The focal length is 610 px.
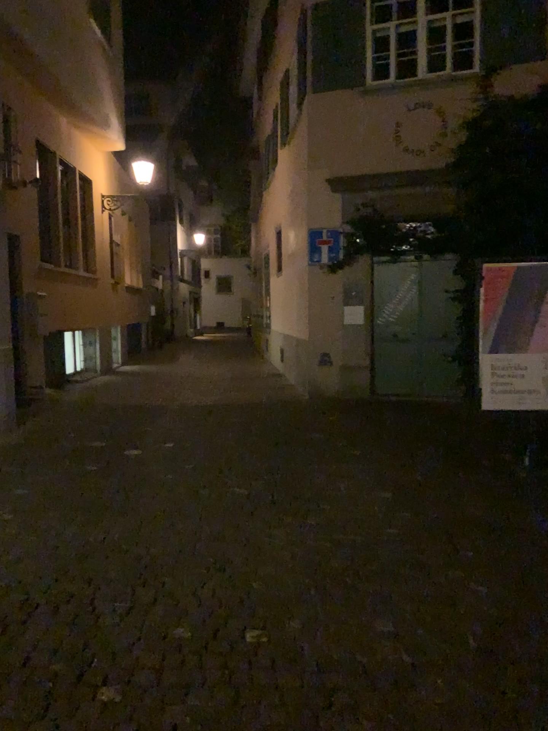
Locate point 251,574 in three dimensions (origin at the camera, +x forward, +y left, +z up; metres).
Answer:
(3.53, 0.13, -1.25)

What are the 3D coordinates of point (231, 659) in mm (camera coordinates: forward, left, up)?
(2695, 184, -1339)

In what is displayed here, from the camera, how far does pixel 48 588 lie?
10.7ft

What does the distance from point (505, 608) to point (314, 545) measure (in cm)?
121

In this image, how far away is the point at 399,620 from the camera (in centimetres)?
312

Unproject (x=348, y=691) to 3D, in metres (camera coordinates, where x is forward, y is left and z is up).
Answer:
(2.52, -0.31, -1.38)

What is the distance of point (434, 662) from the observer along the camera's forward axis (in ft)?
8.98

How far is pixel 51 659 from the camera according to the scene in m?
2.64

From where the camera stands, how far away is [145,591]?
10.7ft

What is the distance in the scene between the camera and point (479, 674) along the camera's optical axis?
2650mm

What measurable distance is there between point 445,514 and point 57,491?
3.00 m

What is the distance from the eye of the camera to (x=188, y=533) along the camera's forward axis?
4070 mm

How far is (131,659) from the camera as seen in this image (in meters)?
2.66

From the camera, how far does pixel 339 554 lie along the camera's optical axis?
151 inches
